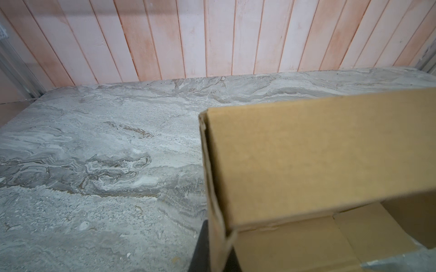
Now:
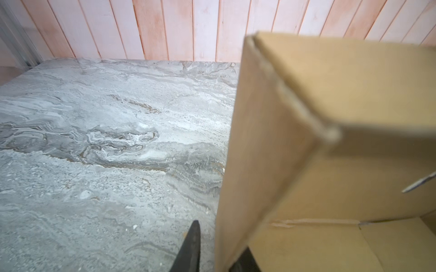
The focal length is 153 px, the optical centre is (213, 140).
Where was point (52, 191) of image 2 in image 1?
[54, 225]
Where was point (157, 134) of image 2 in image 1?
[149, 159]
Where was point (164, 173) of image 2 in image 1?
[155, 198]
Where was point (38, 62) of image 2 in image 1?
[41, 93]
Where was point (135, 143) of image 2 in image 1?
[129, 170]
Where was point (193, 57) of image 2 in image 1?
[184, 74]
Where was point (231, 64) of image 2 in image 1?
[221, 78]
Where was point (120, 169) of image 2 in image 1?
[116, 198]
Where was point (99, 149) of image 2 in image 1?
[97, 179]
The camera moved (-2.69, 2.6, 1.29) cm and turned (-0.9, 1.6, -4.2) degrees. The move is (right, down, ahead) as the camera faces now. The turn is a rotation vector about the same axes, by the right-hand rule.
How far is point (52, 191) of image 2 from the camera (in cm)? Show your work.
In image 1: (54, 225)
Lens distortion: small, but non-square pixels can throw off triangulation
Depth ≈ 16.9 cm
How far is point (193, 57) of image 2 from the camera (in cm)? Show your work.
In image 1: (184, 74)
Lens distortion: small, but non-square pixels can throw off triangulation
Depth ≈ 44.2 cm
